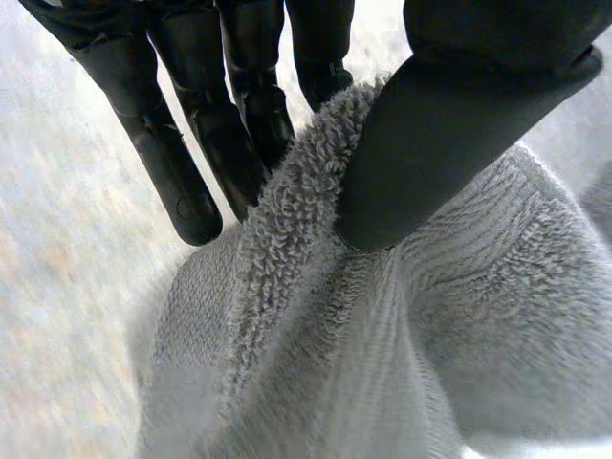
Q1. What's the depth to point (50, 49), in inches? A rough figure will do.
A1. 20 inches

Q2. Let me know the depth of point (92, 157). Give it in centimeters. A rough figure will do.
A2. 51 centimeters

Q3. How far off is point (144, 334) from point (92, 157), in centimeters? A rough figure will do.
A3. 25 centimeters

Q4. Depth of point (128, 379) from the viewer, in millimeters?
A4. 502 millimeters

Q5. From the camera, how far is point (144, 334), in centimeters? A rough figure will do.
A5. 51 centimeters

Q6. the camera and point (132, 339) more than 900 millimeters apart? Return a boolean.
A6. False

